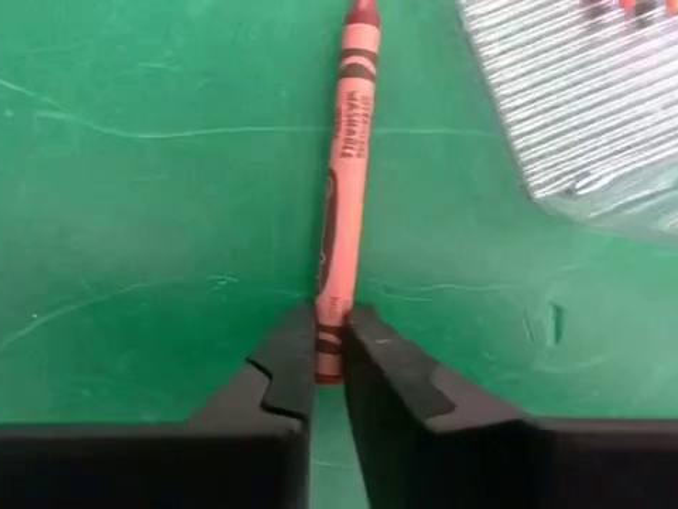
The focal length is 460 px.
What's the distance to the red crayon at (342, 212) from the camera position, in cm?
Roughly 10.2cm.
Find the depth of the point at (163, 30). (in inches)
About 3.9in from the camera.
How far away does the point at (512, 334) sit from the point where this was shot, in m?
The camera is 0.114m from the point at (512, 334).
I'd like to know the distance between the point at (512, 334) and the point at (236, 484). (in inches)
Best guess: 3.7in.
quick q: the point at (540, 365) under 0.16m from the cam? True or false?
true
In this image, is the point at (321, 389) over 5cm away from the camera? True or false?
true
